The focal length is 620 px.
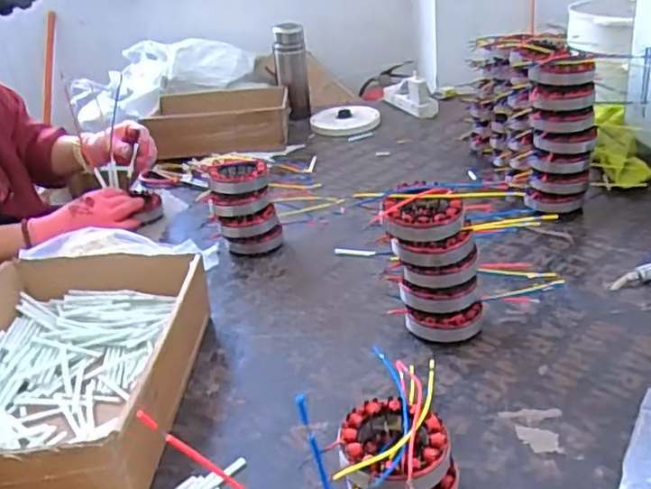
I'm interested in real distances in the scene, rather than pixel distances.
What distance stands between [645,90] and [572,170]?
24.8cm

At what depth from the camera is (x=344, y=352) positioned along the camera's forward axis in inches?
27.27

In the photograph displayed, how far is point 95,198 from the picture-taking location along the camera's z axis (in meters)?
0.965

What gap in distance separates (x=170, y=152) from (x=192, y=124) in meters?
0.073

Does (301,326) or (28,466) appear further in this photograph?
(301,326)

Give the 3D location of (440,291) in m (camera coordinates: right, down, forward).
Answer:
(0.124, 0.051, 0.672)

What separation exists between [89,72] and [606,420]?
1809 mm

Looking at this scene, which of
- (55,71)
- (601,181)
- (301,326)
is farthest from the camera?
(55,71)

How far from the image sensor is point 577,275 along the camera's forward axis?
78.7cm

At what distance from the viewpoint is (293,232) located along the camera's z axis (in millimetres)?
954

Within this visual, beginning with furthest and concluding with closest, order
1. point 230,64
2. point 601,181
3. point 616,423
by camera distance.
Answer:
point 230,64, point 601,181, point 616,423

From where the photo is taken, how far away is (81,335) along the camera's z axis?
0.725 meters

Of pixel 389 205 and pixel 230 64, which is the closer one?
pixel 389 205

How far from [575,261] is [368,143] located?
58.1 centimetres

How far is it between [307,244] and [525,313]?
0.342 metres

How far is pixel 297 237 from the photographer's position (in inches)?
37.26

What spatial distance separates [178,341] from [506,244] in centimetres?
48.4

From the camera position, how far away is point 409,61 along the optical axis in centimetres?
193.4

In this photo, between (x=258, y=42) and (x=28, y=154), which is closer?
(x=28, y=154)

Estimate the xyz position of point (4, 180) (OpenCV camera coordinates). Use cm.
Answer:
(-57.9, -11.5, 112.4)

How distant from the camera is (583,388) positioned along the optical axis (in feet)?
1.987

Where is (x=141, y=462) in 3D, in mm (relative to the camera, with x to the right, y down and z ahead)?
(-153, 181, 516)

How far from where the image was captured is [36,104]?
2110mm
